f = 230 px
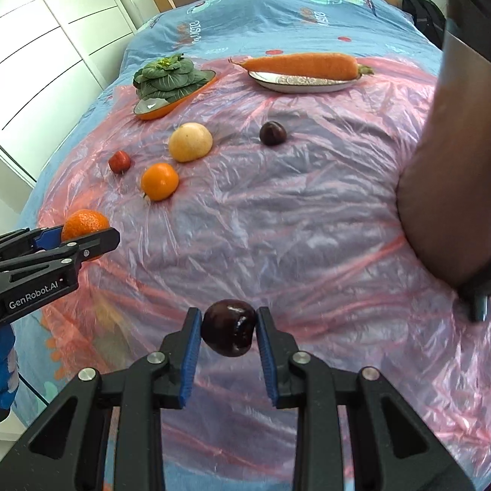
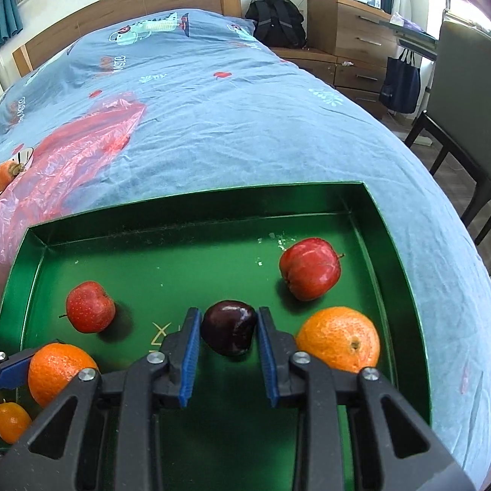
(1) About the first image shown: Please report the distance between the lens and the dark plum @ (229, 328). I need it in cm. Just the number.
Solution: 10.4
